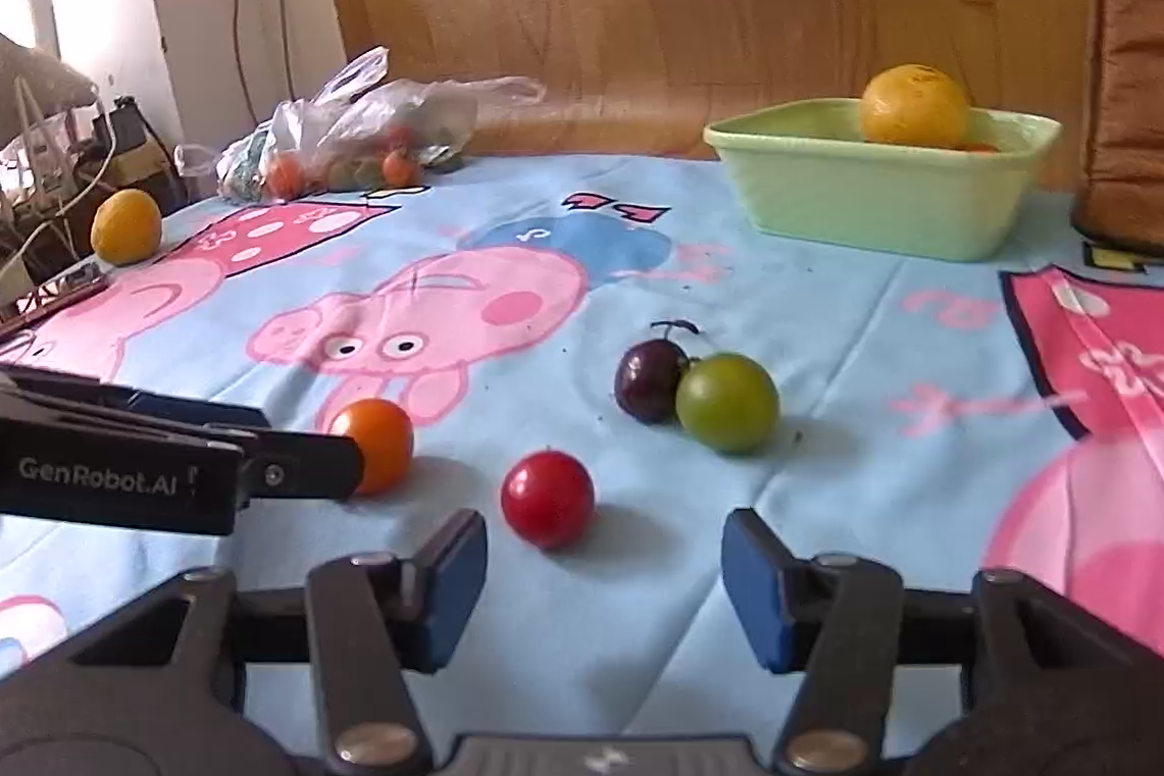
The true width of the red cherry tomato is 2.5 cm.
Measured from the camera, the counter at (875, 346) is 26.7 cm away.
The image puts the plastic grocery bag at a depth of 60.3 cm.
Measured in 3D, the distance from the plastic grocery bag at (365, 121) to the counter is 48.7 cm.
